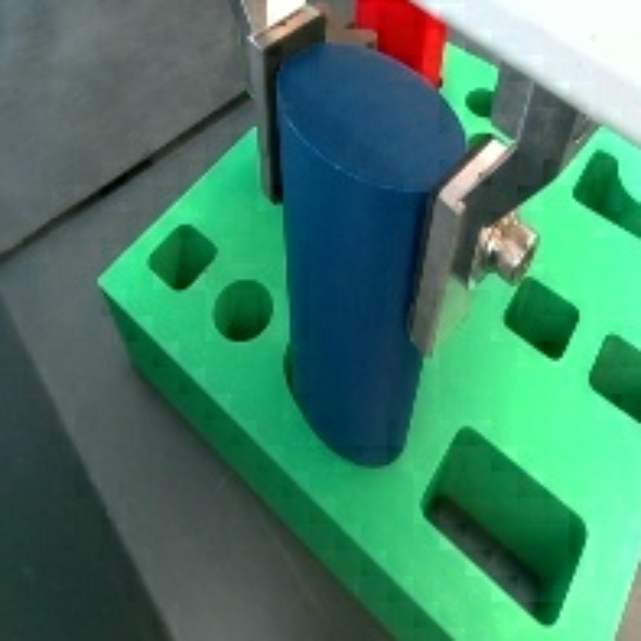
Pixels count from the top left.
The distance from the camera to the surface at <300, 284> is 6.2 in.
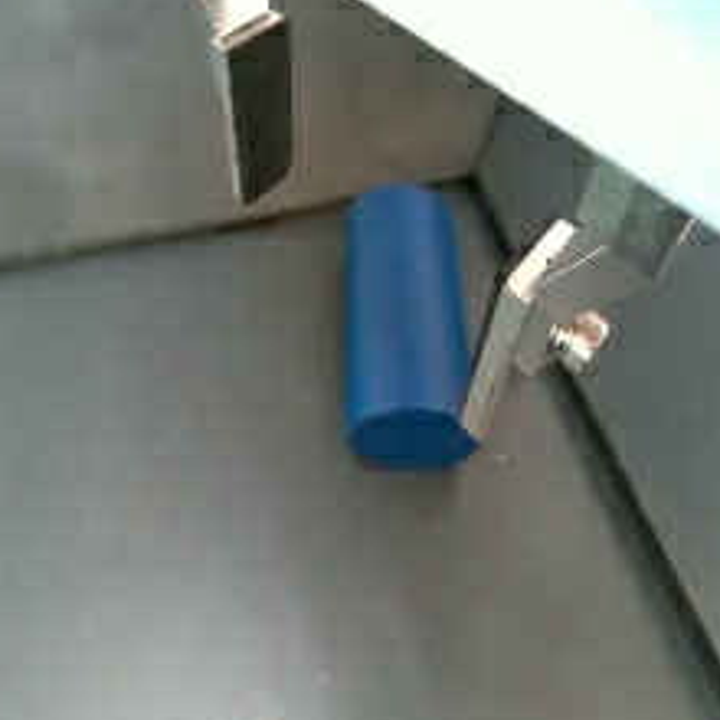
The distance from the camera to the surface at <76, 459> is 8.2 in.
